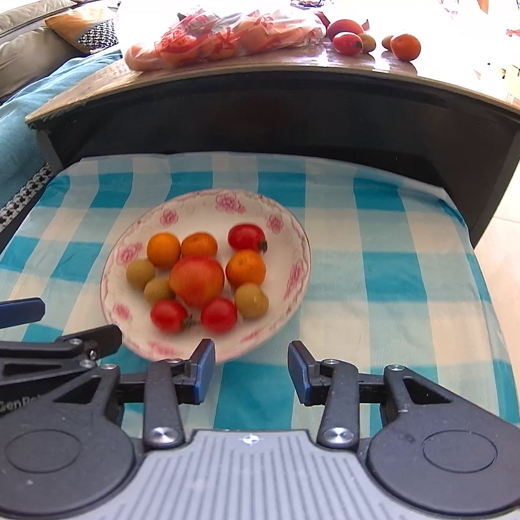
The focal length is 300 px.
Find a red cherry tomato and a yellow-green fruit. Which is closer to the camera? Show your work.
Red cherry tomato: at (244, 235), depth ~ 25.6 cm
Yellow-green fruit: at (253, 304), depth ~ 22.0 cm
Comparison: 22.0 < 25.6
Closer to the camera: yellow-green fruit
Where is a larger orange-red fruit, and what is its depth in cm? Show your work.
Location: (197, 279)
Edges: (180, 297), (216, 260)
Apparent size = sqrt((216 - 180)**2 + (297 - 260)**2) = 52 px
Actual size ~ 4.0 cm
Depth = focal length * actual size / apparent size = 300 * 4.0 / 52 = 23.1 cm
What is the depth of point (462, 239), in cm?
25.5
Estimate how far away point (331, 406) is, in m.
0.069
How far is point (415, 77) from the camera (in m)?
0.196
